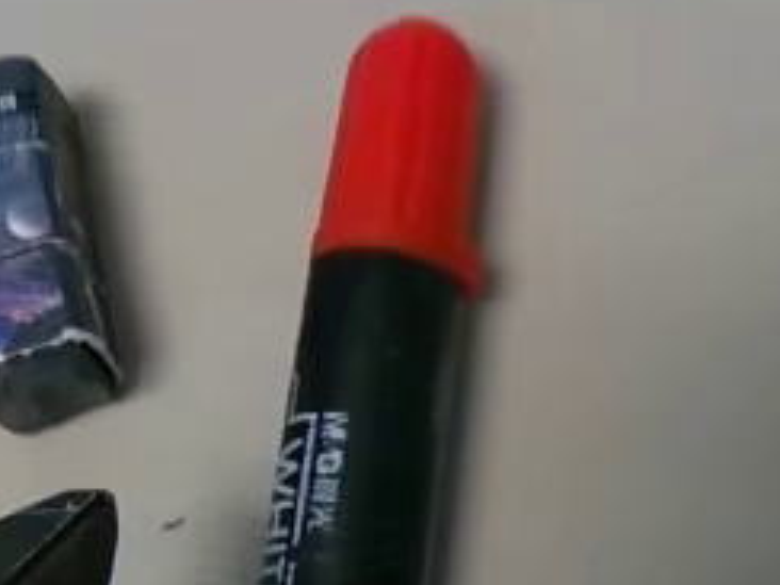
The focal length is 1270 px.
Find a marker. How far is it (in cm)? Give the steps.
Location: (353, 529)
Opposite edges: (273, 501), (444, 528)
Size in pixels = √((444 − 273)² + (528 − 501)²) = 173 px
Physical size ≈ 1.9 cm
Depth = focal length × physical size ÷ size in pixels = 1270 × 1.9 ÷ 173 = 13.9 cm
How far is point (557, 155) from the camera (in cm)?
15.2
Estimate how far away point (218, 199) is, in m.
0.155
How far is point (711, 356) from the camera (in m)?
0.144
